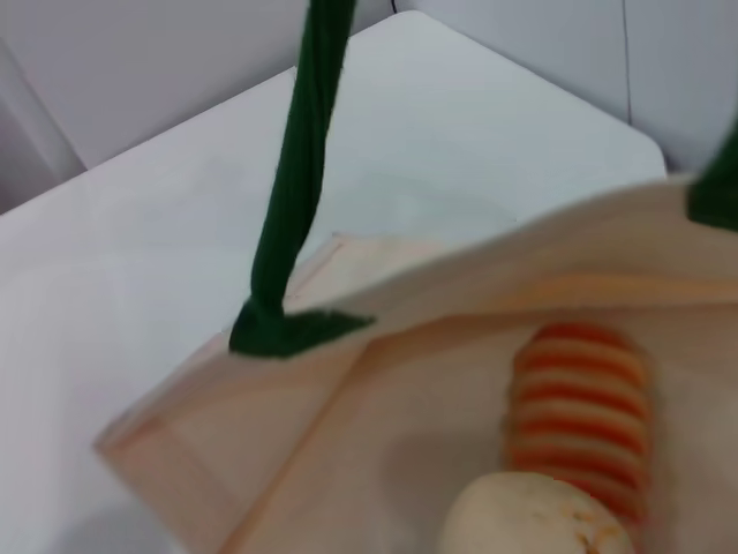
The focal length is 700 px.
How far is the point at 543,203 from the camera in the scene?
0.49 meters

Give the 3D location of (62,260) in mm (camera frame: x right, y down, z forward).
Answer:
(-282, -16, 632)

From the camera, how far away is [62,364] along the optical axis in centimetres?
52.2

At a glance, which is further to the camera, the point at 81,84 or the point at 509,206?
the point at 81,84

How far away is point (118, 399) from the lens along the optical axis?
18.67 inches

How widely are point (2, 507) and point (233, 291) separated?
7.92 inches

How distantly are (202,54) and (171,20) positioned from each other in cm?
4.7

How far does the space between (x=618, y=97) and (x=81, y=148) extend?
531 mm

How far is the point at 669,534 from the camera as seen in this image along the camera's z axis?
0.977ft

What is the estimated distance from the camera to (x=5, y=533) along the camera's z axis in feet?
1.37

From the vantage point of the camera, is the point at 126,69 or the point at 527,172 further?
the point at 126,69

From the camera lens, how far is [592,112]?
21.66 inches

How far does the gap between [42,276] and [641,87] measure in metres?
0.52

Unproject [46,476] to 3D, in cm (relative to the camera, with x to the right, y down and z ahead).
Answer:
(-20.7, 12.4, 44.2)

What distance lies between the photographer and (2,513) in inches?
16.98

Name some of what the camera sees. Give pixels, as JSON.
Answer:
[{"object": "egg yolk pastry", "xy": [542, 517]}, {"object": "bread", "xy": [579, 404]}]

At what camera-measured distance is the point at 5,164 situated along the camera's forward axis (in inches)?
28.99
